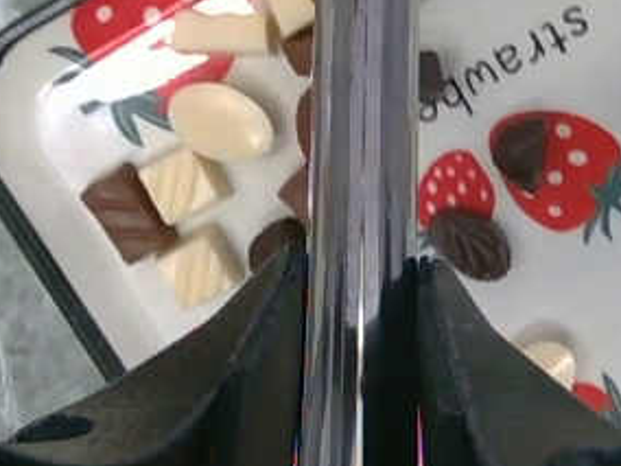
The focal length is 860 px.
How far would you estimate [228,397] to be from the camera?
0.088m

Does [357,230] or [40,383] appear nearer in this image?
[357,230]

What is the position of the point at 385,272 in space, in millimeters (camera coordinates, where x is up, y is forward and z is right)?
(-6, 131, 12)

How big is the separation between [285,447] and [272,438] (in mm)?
12

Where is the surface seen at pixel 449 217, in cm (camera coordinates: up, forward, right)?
(0.6, 33.0, 5.4)

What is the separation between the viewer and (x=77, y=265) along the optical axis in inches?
13.50

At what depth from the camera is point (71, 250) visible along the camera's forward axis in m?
0.342

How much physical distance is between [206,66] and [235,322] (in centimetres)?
23.7

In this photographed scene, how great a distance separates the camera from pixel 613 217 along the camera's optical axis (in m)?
0.336

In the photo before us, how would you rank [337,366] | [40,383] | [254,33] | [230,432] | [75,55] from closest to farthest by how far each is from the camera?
[230,432], [337,366], [254,33], [75,55], [40,383]

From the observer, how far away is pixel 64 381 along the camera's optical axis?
36.6 centimetres

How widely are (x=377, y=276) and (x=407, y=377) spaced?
0.62 inches

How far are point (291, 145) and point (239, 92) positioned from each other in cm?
3.1

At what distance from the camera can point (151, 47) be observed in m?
0.333

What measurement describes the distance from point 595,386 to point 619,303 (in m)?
0.037

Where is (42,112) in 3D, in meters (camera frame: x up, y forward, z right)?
(0.047, 0.338, -0.102)

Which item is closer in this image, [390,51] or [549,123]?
[390,51]

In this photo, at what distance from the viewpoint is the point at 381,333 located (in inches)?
5.05

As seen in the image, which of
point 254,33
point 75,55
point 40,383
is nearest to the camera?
point 254,33

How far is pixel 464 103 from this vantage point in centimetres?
33.1

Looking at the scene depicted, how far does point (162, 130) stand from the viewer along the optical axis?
339 millimetres

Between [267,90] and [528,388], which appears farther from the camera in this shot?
[267,90]

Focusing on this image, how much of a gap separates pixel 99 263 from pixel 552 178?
7.14 inches
